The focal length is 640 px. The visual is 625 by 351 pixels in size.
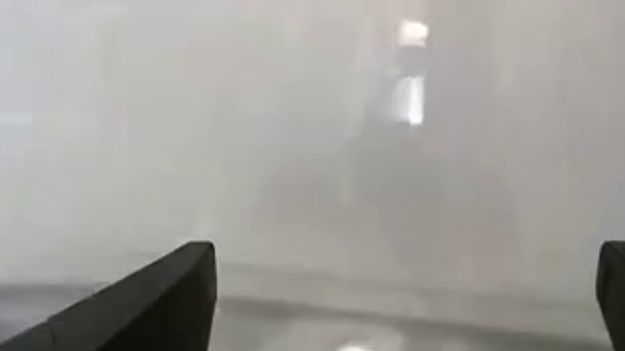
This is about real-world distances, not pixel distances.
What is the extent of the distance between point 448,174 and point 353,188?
1.51 inches

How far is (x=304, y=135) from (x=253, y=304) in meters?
0.072

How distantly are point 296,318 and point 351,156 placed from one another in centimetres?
6.9

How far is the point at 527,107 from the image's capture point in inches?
9.88

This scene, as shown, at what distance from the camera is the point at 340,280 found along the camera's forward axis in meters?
0.260

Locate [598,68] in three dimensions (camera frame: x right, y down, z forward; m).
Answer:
(0.115, -0.043, 0.248)

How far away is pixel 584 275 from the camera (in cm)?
25.2

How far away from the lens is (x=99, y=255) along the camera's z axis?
26.7 cm

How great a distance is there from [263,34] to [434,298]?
12.7cm

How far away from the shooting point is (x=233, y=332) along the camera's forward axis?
0.864 feet

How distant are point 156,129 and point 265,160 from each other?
0.046 metres

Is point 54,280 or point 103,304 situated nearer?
point 103,304

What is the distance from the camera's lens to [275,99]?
0.850ft

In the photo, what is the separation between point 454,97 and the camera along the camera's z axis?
25.3 centimetres

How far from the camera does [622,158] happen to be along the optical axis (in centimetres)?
24.9

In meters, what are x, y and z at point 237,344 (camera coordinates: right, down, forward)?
(-0.030, 0.068, 0.263)

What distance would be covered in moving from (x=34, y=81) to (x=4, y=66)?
0.046 ft

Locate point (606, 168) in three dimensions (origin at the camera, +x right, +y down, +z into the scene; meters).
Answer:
(0.118, -0.003, 0.249)

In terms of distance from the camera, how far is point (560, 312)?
0.253 metres

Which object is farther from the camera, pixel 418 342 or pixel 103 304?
pixel 418 342
